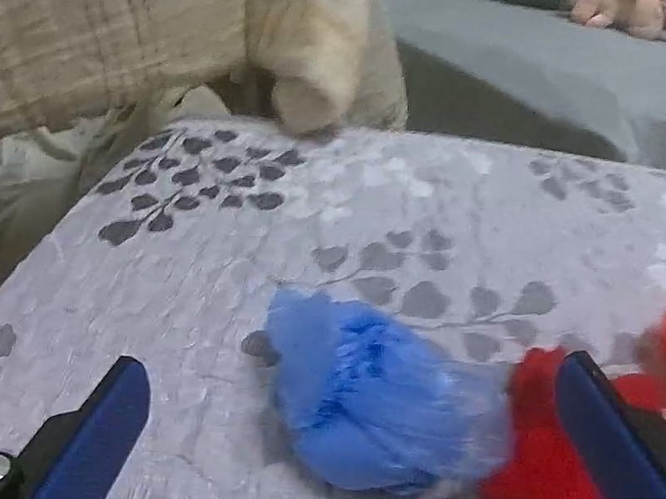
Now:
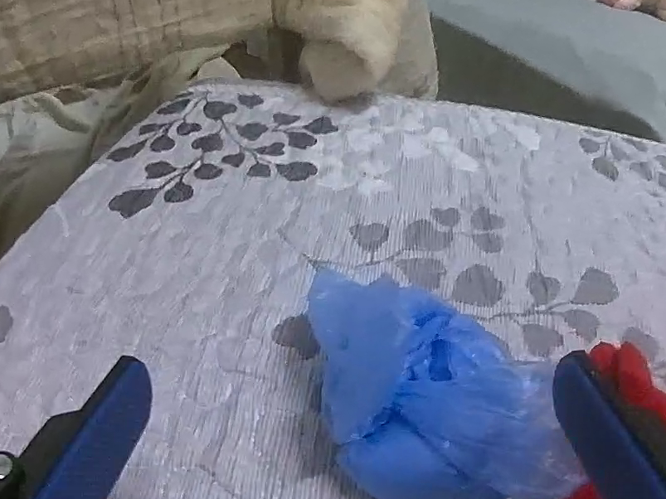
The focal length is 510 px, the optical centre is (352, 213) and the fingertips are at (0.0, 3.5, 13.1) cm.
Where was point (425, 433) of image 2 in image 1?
[362, 422]
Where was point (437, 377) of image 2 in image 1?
[373, 375]
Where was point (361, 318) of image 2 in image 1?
[308, 328]
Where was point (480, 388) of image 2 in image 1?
[406, 383]
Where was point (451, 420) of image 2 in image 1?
[383, 411]
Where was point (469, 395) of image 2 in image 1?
[398, 389]
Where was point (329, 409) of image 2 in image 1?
[286, 406]
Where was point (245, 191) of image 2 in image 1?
[219, 219]
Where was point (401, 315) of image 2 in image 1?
[338, 324]
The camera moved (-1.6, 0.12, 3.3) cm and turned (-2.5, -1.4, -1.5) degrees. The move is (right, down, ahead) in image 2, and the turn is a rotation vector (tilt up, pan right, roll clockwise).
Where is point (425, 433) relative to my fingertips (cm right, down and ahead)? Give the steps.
Same point in image 1: (362, 422)
Lens distortion: too large to triangulate
Depth ≈ 13.9 cm
Right of the camera ≈ 2.1 cm
Down from the camera ≈ 6.5 cm
Offset = (right, down, depth) - fingertips = (2.1, 6.5, 13.9) - (0.0, 3.5, 13.1) = (2.1, 3.0, 0.8) cm
Is that point where the fingertips would close? no
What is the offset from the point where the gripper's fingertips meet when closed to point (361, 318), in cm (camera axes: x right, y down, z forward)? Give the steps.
Same point in image 1: (308, 328)
Lens distortion: small
Without the rotation = (308, 328) rotated by (2.5, 1.4, 1.5) degrees = (318, 304)
Disparity in x = 318 - 361 = -43 px
Pixels from centre = 318 - 352 = -34 px
Depth = (focal length × move right - pixels from centre × move ahead) / disparity = (510 × (-1.6) - (-34) × 3.3) / (-43) = (-816 - (-112.2)) / (-43) = -703.8 / (-43) = 16.4 cm
Right of the camera = (x - centre x) × depth / focal length = (361 - 352) × 16.4 / 510 = 0.3 cm
Down from the camera = (y - centre y) × depth / focal length = (318 - 213) × 16.4 / 510 = 3.4 cm
Offset = (right, down, depth) - fingertips = (0.3, 3.4, 16.4) - (0.0, 3.5, 13.1) = (0.3, -0.1, 3.3) cm
Is that point where the fingertips would close? no
